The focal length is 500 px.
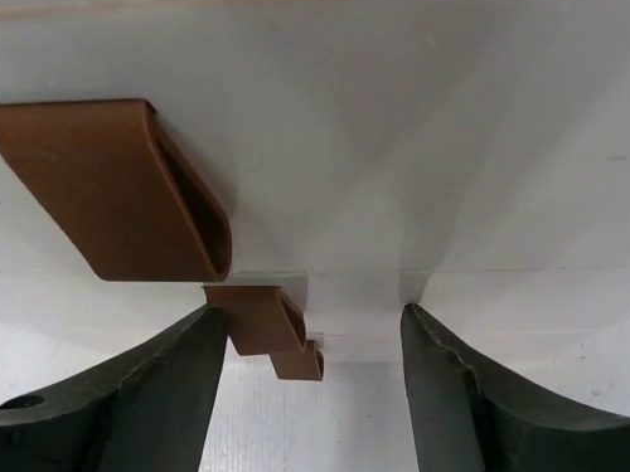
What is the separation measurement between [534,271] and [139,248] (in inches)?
3.51

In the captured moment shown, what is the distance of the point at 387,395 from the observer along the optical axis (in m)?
0.242

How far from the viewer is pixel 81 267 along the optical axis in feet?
0.408

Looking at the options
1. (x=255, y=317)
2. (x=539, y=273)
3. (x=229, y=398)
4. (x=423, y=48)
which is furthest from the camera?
(x=229, y=398)

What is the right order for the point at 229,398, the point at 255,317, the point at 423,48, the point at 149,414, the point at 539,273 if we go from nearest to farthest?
the point at 423,48 → the point at 149,414 → the point at 539,273 → the point at 255,317 → the point at 229,398

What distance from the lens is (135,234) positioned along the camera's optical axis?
7.5 centimetres

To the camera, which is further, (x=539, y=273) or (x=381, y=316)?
(x=381, y=316)

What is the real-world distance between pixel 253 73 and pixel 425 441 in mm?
90

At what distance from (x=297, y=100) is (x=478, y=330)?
5.44 inches

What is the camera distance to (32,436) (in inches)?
2.19

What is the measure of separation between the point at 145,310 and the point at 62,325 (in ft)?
0.173

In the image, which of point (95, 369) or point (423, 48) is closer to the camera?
point (423, 48)

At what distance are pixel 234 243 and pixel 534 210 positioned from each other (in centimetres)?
5.9

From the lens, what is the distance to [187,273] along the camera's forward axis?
8.3 centimetres

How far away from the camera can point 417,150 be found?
0.072m

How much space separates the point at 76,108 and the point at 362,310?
108 millimetres

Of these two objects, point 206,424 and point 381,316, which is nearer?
point 206,424

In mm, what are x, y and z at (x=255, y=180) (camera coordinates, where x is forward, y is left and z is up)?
(81, 10, 9)

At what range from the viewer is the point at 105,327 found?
20.0 centimetres

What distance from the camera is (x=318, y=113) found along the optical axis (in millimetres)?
65

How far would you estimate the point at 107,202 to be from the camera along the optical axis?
70 millimetres

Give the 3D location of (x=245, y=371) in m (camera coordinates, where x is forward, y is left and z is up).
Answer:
(0.255, 0.036, -0.071)

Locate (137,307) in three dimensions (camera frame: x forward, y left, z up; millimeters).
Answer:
(166, 59, -24)
